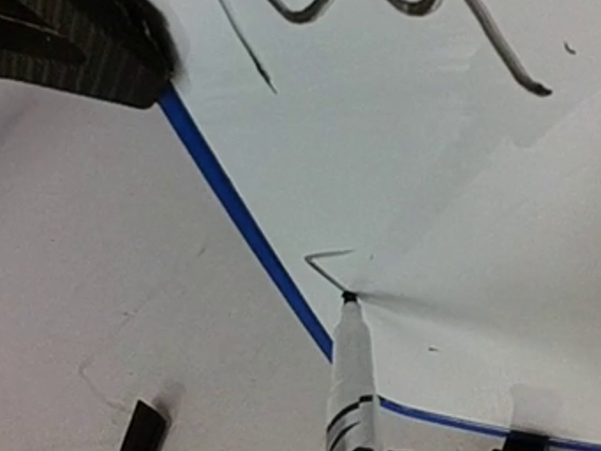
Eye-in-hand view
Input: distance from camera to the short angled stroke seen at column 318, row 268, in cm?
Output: 14.0
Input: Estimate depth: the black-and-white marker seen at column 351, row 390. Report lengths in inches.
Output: 4.5
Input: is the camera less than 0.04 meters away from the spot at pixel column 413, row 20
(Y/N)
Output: N
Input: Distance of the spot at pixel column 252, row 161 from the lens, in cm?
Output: 11.8
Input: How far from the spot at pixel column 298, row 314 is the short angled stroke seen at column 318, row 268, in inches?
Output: 1.2
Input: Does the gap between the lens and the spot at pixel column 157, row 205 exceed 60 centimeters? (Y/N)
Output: N
